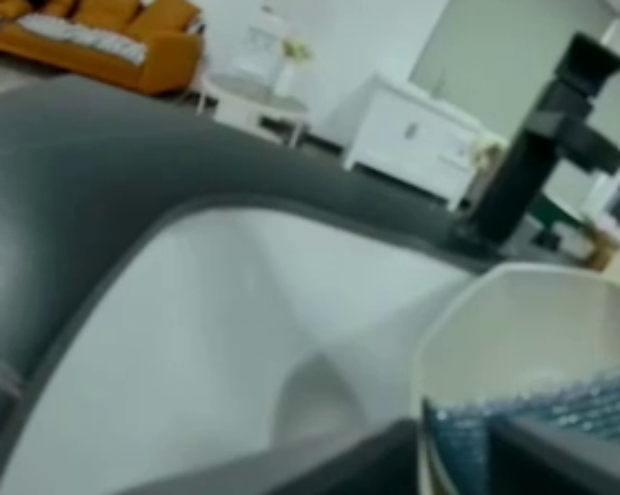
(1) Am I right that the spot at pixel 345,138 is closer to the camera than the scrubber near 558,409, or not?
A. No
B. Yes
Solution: A
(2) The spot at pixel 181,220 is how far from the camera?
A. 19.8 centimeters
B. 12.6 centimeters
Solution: A
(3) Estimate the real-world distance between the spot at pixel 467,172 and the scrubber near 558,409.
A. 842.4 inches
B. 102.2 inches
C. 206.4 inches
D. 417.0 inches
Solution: B
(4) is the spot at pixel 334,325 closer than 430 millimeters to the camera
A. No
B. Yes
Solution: B
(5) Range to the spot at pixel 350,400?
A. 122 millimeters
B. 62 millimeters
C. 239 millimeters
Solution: C
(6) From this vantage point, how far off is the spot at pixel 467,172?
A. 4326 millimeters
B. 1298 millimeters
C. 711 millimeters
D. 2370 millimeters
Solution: D
